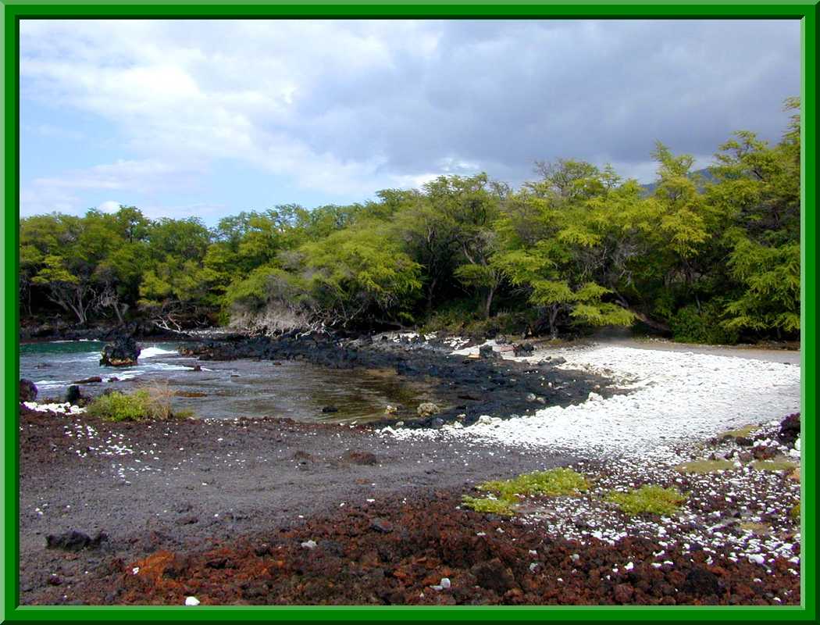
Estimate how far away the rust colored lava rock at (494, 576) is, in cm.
441.4
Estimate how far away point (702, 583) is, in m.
4.402
